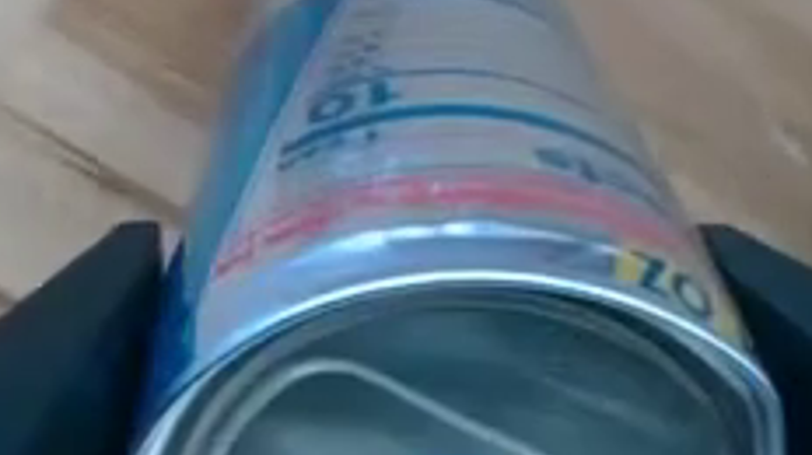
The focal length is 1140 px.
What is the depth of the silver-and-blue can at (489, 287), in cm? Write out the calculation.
Physical size ≈ 4.1 cm
Opposite edges: (162, 287), (726, 287)
Apparent size = 726 - 162 = 564 px
Distance from the camera = focal length × physical size / apparent size = 1140 × 4.1 / 564 = 8.3 cm
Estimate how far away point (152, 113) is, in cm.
21.9
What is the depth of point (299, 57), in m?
0.113
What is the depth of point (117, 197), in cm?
22.6
